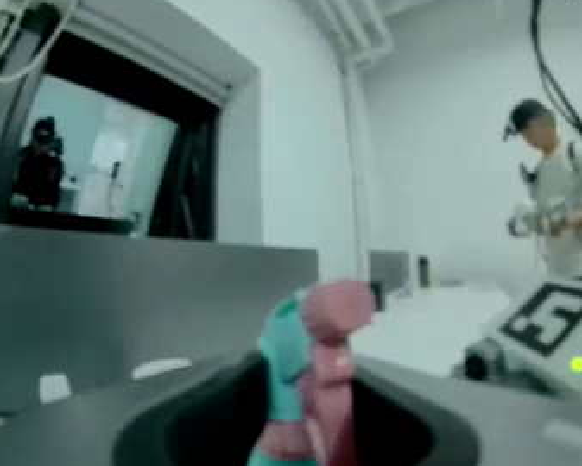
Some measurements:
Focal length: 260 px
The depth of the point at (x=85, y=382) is 28 cm.
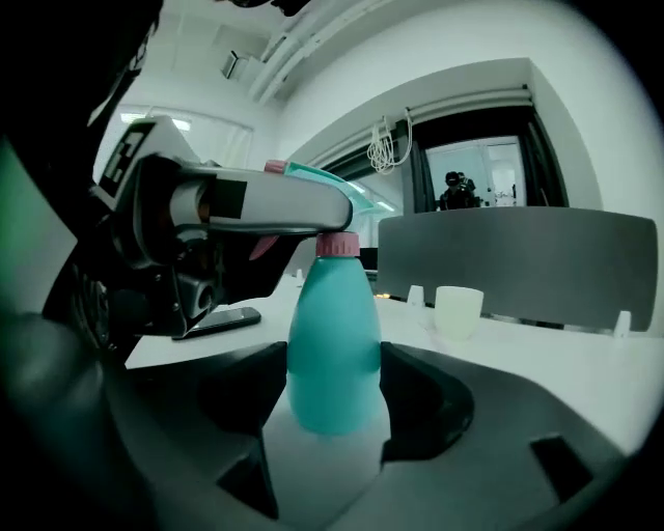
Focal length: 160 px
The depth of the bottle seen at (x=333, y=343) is 8 cm.
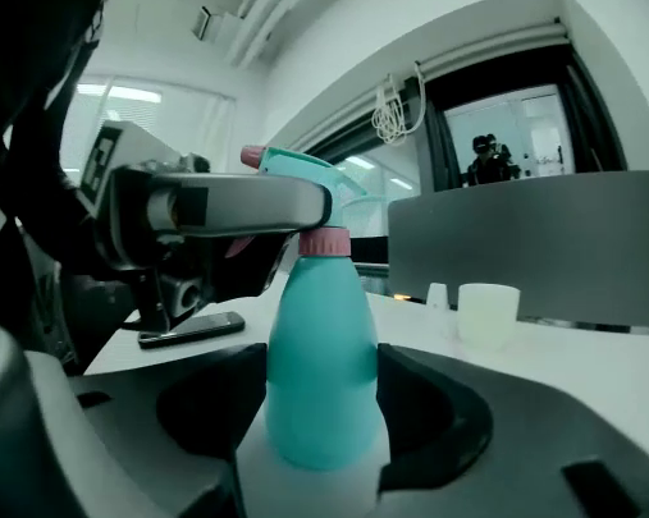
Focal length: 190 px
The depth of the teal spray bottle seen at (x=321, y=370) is 8 cm.
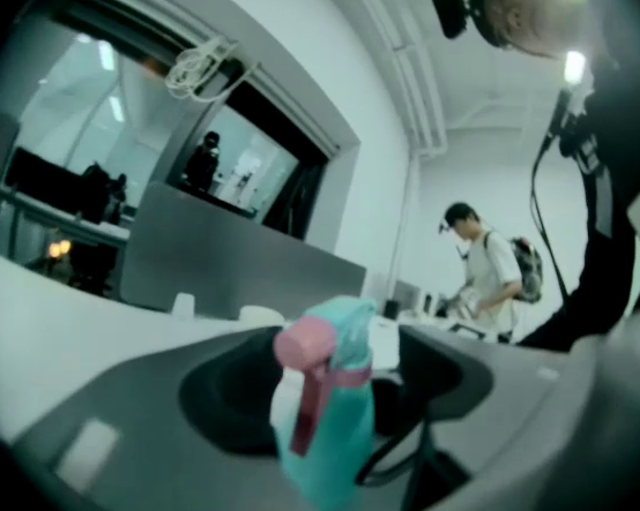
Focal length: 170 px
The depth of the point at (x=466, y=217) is 77 cm.
